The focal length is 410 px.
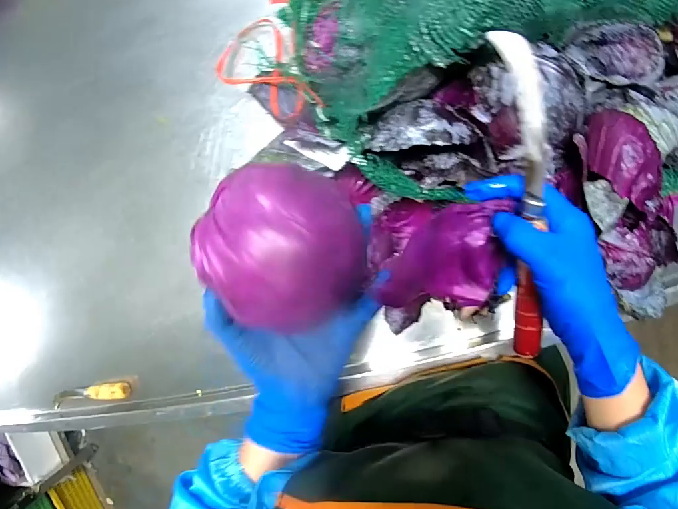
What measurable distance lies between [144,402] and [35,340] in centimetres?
29.6

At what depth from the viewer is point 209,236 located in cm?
21.5

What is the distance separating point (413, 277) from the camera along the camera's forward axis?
0.836 feet

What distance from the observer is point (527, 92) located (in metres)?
0.22

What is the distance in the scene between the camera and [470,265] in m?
0.29

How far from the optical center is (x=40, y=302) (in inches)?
23.29

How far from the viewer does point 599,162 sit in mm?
337

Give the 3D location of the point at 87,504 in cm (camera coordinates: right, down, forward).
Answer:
(-132.9, 131.2, 158.0)

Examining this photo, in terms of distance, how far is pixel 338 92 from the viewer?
1.232 ft

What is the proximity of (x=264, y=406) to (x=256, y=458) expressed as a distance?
0.05 metres

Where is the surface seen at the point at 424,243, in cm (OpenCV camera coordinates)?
(5.3, -0.7, 25.3)

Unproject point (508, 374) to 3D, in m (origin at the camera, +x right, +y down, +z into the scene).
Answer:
(0.181, 0.123, 0.395)

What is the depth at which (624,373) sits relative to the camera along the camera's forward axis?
0.22m

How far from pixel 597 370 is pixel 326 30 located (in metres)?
0.36

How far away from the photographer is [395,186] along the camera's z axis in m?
0.38
